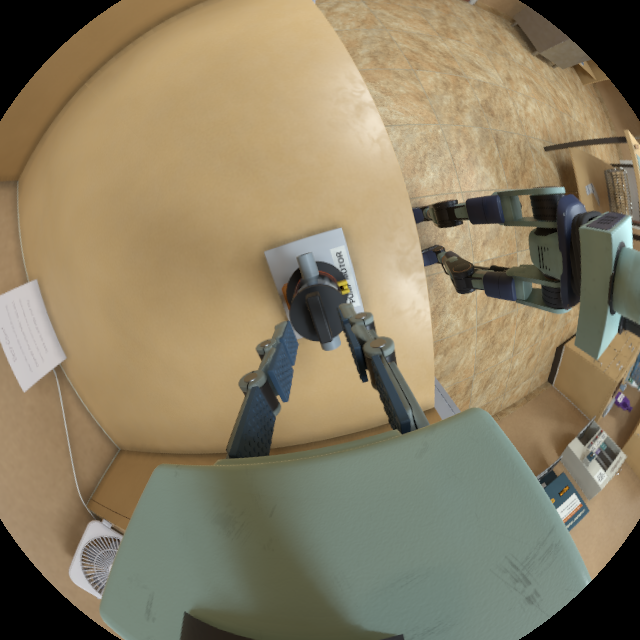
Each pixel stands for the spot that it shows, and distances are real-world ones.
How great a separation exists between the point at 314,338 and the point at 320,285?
55 millimetres

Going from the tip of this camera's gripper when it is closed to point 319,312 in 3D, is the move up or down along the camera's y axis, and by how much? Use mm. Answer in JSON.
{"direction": "up", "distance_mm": 19}

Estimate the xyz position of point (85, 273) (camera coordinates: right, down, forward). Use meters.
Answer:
(-0.538, -0.107, 0.313)

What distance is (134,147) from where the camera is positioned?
23.4 cm

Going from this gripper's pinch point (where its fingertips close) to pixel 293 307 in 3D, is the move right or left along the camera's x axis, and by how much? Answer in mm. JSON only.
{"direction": "left", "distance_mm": 24}

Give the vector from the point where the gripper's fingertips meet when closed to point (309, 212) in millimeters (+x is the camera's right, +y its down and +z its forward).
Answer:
(-14, -171, 140)

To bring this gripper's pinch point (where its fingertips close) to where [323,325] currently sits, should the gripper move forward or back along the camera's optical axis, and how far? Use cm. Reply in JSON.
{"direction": "forward", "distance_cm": 3.7}

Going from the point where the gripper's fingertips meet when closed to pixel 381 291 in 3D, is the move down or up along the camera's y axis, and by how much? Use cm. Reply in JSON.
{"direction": "up", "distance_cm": 5.9}

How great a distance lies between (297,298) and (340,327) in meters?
0.052

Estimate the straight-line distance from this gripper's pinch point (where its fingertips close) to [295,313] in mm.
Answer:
58

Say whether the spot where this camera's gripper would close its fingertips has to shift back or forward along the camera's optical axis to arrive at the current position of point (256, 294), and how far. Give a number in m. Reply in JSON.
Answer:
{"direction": "forward", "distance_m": 0.182}

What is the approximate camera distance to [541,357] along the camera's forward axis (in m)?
1.513

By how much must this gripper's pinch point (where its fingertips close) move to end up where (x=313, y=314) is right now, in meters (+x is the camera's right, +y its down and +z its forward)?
(-0.004, -0.018, 0.033)

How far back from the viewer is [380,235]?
324 mm

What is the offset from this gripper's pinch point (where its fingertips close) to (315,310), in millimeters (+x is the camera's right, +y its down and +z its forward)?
(-2, -21, 32)

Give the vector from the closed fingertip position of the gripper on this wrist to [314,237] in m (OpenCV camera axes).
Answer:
(-0.006, -0.132, 0.142)

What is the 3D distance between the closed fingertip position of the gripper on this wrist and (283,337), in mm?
27

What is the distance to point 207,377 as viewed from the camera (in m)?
0.409

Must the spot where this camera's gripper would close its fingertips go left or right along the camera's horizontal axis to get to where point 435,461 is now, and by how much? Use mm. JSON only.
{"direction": "right", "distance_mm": 23}

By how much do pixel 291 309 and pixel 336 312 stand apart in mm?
44
